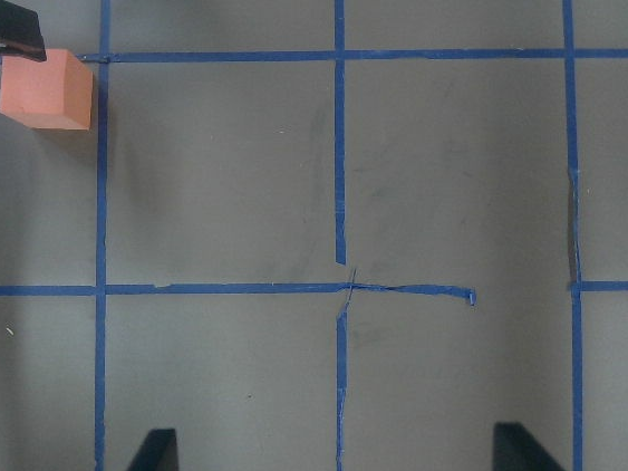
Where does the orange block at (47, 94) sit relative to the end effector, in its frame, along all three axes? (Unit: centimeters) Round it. 24 cm left, 17 cm up and 33 cm forward to reach the orange block at (47, 94).
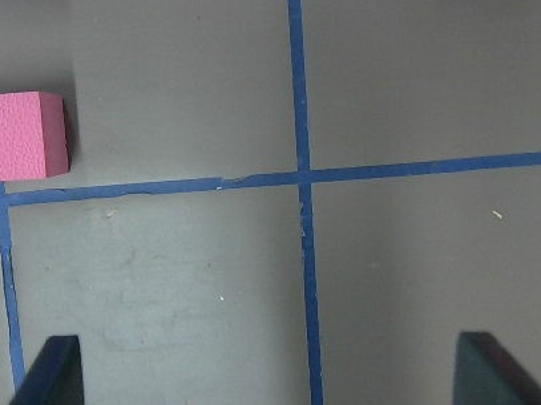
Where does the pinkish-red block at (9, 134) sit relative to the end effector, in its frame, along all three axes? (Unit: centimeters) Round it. 16 cm left, 2 cm up and 27 cm forward to reach the pinkish-red block at (9, 134).
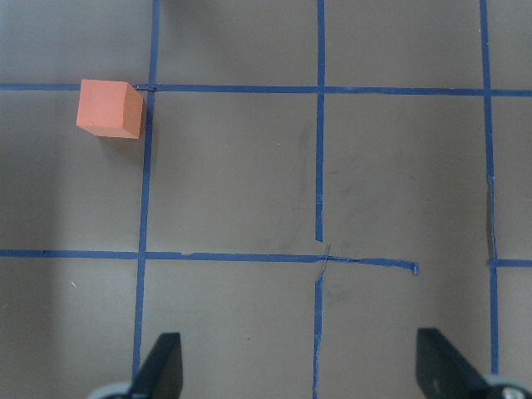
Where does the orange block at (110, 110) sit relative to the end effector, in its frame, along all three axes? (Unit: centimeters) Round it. 22 cm left, 14 cm up and 34 cm forward to reach the orange block at (110, 110).
